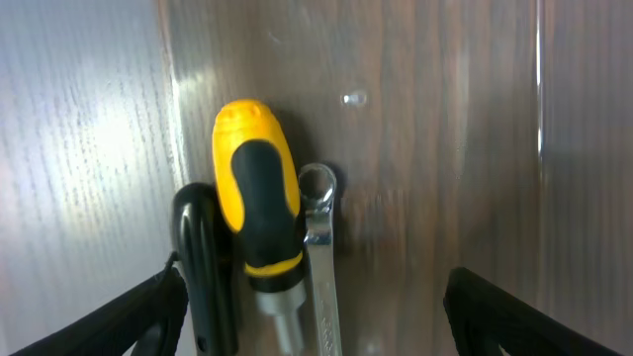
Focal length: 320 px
Operator: left/right + up/down from the gripper axis to the yellow-and-black screwdriver @ [255, 176]
Robot: Needs 0.8 inches to the left and 0.9 inches up to point at the yellow-and-black screwdriver @ [255, 176].
Operator: you're the gripper. is the metal wrench @ [317, 178] less than 3.9 inches from your fingertips? True or false?
Robot: true
Operator: what's the forward distance to the yellow-and-black screwdriver @ [255, 176] from the fingertips along the approach axis
Robot: The yellow-and-black screwdriver @ [255, 176] is 1.3 inches ahead.
